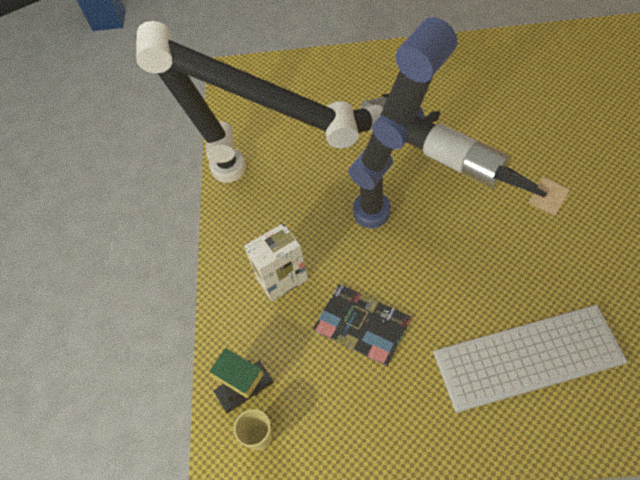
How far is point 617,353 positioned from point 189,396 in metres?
1.292

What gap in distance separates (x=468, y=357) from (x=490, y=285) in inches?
7.15

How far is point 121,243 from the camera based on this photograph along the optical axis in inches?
91.56

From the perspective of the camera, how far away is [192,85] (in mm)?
1325

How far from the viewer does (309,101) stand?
130.2 cm

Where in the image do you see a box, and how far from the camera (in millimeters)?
(277, 262), 1282 millimeters

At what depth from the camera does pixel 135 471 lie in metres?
1.916

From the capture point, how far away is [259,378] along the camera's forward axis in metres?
1.243

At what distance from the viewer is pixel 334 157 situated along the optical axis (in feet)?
5.198

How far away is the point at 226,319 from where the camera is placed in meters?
1.390

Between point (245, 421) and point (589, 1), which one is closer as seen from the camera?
point (245, 421)

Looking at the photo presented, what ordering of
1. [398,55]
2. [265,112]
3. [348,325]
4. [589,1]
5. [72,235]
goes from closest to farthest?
[398,55], [348,325], [265,112], [72,235], [589,1]

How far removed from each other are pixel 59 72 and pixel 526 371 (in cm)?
241.2

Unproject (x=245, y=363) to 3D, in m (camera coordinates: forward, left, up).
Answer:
(1.234, 0.146, -0.241)

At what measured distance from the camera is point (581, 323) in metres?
1.300

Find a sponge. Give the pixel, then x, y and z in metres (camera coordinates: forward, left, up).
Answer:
(236, 372), at (1.227, 0.162, -0.257)

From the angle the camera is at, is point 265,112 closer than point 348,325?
No

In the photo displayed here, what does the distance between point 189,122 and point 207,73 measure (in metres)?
1.393

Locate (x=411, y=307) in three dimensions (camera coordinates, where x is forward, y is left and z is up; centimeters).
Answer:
(136.7, -19.8, -14.6)
